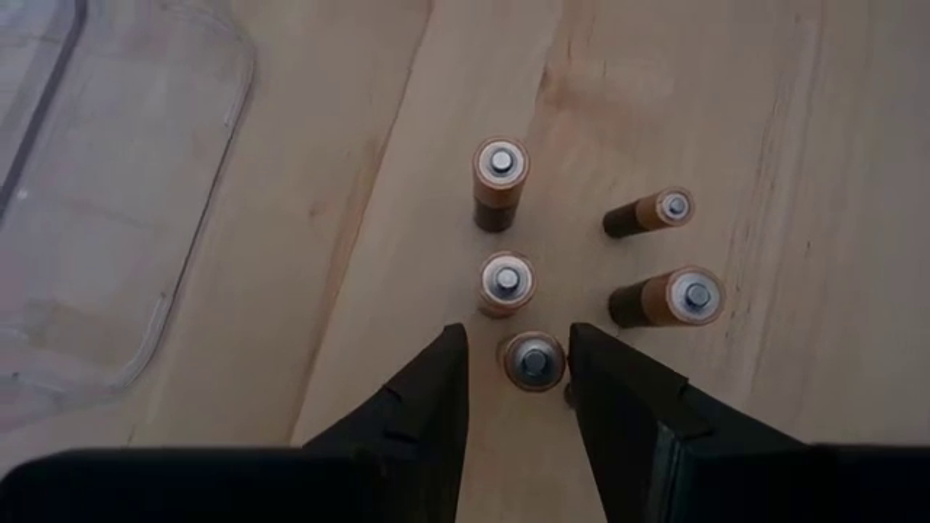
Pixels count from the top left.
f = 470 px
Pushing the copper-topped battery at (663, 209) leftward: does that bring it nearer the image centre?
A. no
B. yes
B
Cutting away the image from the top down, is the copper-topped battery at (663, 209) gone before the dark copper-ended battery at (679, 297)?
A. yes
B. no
A
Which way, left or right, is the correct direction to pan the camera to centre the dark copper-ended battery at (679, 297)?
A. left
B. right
B
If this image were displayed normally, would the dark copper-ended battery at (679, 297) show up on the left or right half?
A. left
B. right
B
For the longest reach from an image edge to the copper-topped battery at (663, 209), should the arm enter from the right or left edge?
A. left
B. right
A
